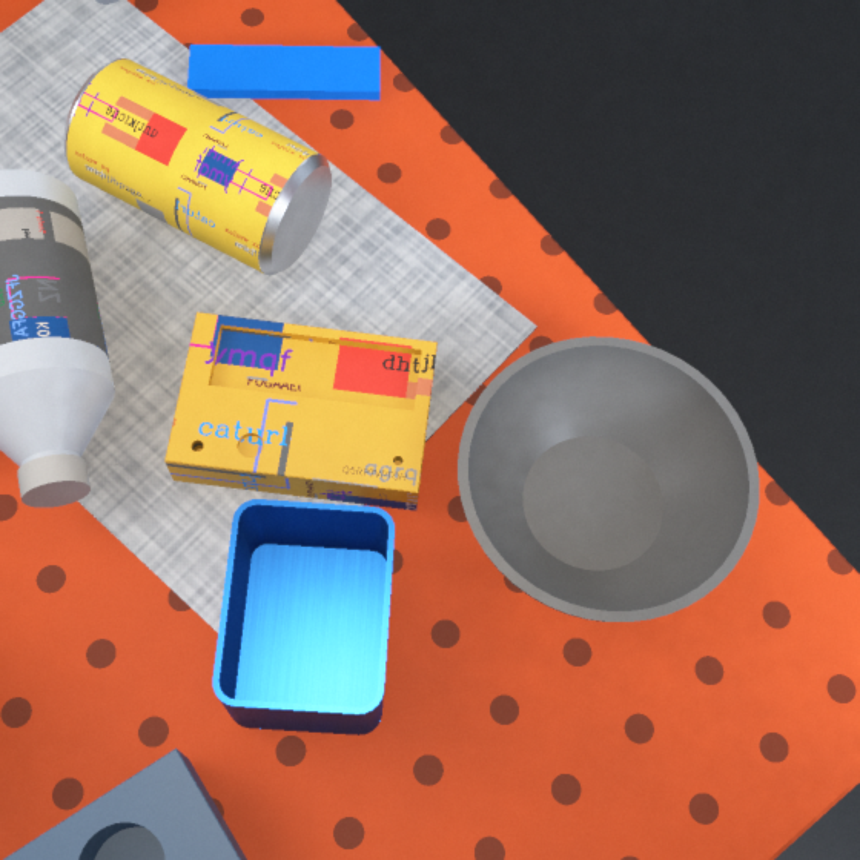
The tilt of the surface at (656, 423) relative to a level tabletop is 48 deg.
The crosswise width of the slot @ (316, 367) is 3.2 cm.
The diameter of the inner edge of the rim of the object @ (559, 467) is 12.9 cm.
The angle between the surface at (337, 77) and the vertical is 90 deg.
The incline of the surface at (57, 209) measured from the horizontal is 52 deg.
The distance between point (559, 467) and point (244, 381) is 15.9 cm.
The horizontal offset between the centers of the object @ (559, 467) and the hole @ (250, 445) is 16.6 cm.
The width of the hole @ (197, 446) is 0.6 cm.
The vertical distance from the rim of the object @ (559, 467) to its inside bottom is 4.2 cm.
